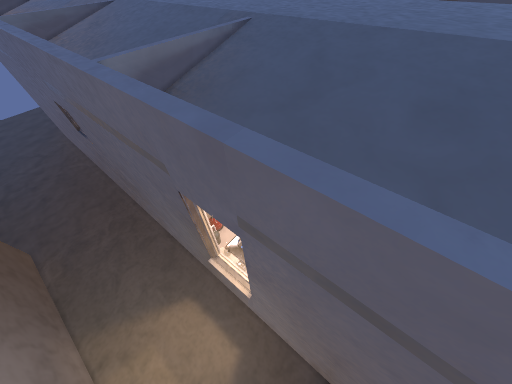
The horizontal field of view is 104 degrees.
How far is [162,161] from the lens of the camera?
109.5 cm

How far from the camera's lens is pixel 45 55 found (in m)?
1.322

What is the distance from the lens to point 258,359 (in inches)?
90.00

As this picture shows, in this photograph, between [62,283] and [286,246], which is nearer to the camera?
[286,246]

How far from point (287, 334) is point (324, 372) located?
1.633 feet

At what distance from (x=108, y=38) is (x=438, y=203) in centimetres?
316.8

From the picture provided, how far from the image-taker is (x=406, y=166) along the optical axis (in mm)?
833

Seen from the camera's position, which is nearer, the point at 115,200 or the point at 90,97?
the point at 90,97

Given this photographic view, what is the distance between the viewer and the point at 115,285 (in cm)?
285.5

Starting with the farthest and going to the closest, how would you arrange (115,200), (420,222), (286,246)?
1. (115,200)
2. (286,246)
3. (420,222)

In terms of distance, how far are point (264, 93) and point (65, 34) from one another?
306.9cm

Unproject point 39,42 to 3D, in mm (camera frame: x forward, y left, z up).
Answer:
(1413, 1519, 1049)

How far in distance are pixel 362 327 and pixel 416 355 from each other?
6.41 inches

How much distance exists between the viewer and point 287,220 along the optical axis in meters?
0.625

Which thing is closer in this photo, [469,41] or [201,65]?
[469,41]

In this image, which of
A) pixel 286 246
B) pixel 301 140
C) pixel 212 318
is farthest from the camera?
pixel 212 318

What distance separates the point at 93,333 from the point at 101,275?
0.743m

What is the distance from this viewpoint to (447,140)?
2.803 ft

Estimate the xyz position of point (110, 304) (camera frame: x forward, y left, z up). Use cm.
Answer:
(269.8, 195.0, -150.8)

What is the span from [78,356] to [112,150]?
2426mm

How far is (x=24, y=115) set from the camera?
6169 mm

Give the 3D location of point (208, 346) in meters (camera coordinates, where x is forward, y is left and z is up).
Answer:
(2.376, 0.560, -1.823)

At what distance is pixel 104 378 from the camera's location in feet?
7.287
